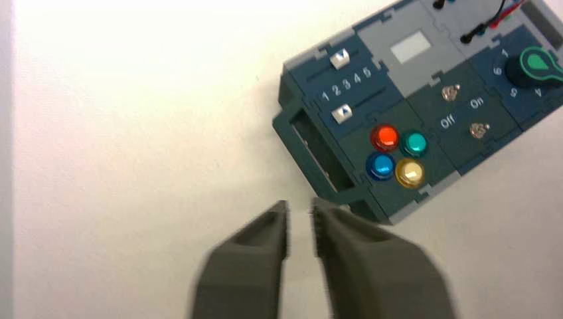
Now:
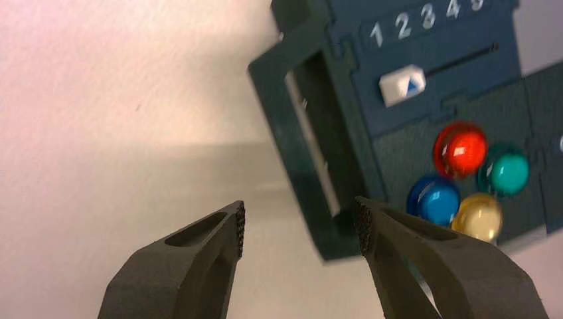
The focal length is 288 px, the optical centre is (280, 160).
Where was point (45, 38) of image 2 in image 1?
[171, 139]
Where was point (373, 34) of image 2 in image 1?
[323, 96]
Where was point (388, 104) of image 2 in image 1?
[339, 123]
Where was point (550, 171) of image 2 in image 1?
[443, 139]
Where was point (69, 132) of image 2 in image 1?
[183, 184]
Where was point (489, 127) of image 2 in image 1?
[397, 124]
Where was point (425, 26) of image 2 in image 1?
[347, 88]
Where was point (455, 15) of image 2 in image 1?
[359, 81]
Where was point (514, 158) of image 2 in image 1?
[415, 135]
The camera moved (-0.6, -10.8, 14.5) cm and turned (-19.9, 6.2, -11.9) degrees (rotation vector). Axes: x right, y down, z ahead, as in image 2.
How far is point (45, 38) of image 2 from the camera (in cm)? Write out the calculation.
In image 1: (171, 139)
Lens distortion: small
Without the rotation = (171, 139) rotated by (19.9, -6.2, 11.9) degrees = (138, -3)
Shift in x = 138 − 45 = 93 px
Pixels from centre = 138 − 280 = -142 px
Depth = (focal length × move right − pixels from centre × move ahead) ÷ shift = (288 × (-0.6) − (-142) × 14.5) ÷ 93 = (-172.8 − (-2059)) ÷ 93 = 1886.2 ÷ 93 = 20.3 cm
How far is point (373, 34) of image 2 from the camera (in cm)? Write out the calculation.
In image 1: (323, 96)
Lens distortion: small
Without the rotation = (323, 96) rotated by (19.9, -6.2, 11.9) degrees = (321, -11)
Shift in x = 321 − 373 = -52 px
Pixels from centre = 321 − 280 = 41 px
Depth = (focal length × move right − pixels from centre × move ahead) ÷ shift = (288 × (-0.6) − 41 × 14.5) ÷ (-52) = (-172.8 − 594.5) ÷ (-52) = -767.3 ÷ (-52) = 14.8 cm
